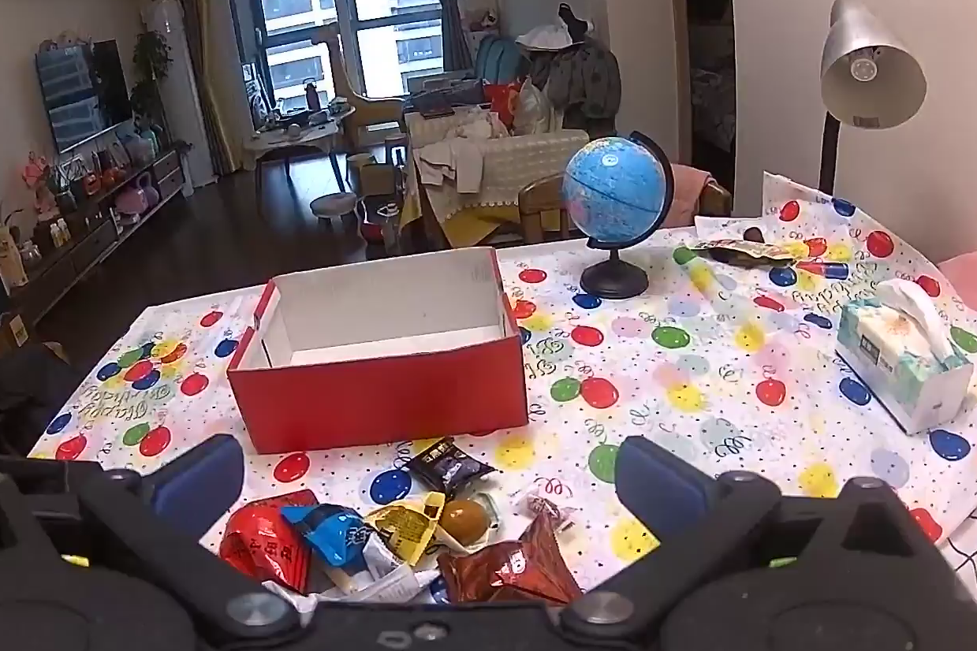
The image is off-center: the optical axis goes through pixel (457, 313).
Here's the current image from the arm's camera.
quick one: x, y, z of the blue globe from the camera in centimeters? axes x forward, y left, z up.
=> (67.4, -22.0, 13.9)
